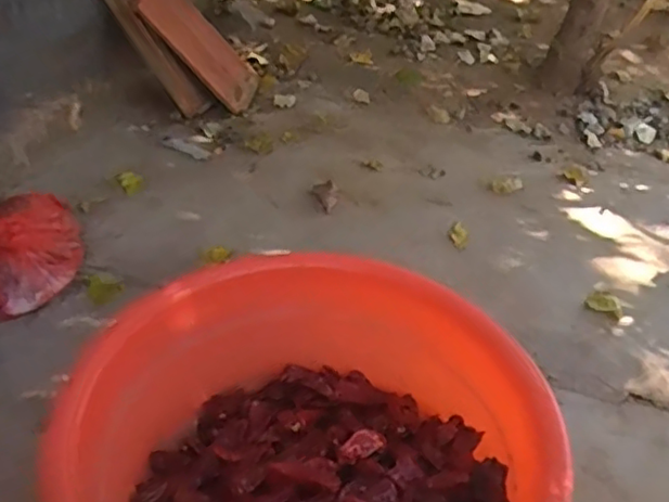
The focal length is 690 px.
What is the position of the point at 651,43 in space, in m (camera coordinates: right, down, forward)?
(0.986, -0.645, 2.096)

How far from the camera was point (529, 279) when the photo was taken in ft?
4.159

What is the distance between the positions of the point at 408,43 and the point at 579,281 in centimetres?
94.0

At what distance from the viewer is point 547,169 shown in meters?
1.566

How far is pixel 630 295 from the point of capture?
124.5 centimetres

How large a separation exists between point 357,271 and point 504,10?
5.013 ft

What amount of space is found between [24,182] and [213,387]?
676mm

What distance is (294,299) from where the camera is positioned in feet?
3.250

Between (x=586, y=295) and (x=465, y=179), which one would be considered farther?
(x=465, y=179)

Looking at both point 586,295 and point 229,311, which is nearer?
point 229,311

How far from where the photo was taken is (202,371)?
3.308 feet

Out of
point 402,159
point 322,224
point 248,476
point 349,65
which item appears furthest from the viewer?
point 349,65

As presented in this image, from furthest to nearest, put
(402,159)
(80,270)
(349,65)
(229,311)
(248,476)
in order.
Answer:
(349,65), (402,159), (80,270), (229,311), (248,476)

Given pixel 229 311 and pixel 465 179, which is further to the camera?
pixel 465 179

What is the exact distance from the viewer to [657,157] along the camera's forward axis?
65.03 inches

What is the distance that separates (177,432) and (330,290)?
30.5 cm

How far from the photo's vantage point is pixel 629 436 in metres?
1.062

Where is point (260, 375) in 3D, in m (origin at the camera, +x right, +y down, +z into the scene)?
(-0.111, 0.188, 1.040)

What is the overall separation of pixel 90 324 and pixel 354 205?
1.791 ft

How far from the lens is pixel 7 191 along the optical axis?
1306 millimetres

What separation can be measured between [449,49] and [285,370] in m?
1.207

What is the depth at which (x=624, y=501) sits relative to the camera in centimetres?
98.1

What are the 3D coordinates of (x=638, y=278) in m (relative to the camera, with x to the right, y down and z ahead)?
(0.581, 0.052, 1.286)
